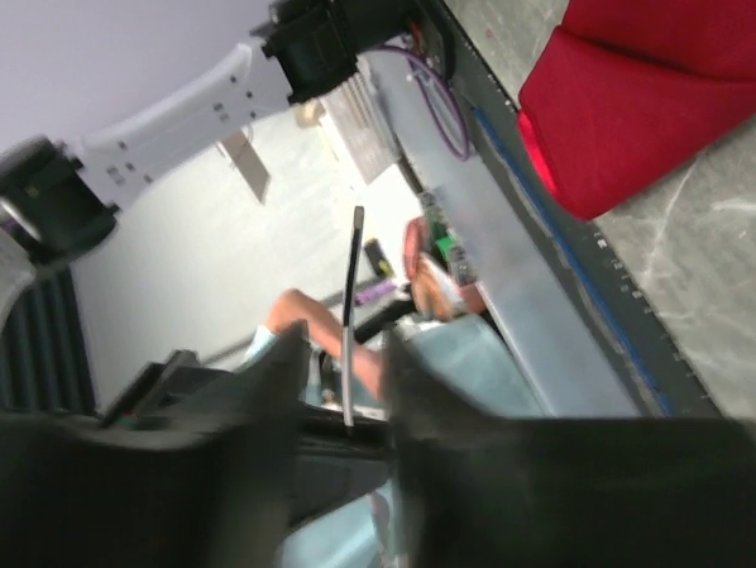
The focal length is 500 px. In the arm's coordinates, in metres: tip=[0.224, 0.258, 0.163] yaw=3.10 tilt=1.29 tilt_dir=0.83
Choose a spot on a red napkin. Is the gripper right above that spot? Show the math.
Red napkin: pixel (645, 75)
Where the gripper would land: right of the picture
Gap right in the picture ≈ -0.033 m
Gap up in the picture ≈ -0.034 m
Picture right, in the arm's axes = (cos(yaw), sin(yaw)) = (cos(3.10), sin(3.10)) = (-0.999, 0.042)
Picture up, in the arm's axes = (-sin(yaw), cos(yaw)) = (-0.042, -0.999)
Move = gap right × picture right + gap up × picture up = -0.033 × (-0.999, 0.042) + (-0.034) × (-0.042, -0.999) = (0.034, 0.033) m
New position = tip + move = (0.224, 0.258) + (0.034, 0.033) = (0.258, 0.291) m
Length of the move = √(0.034² + 0.033²) = 0.047 m
Lined up (within 0.02 m)? 0.047 ≥ 0.02, so no
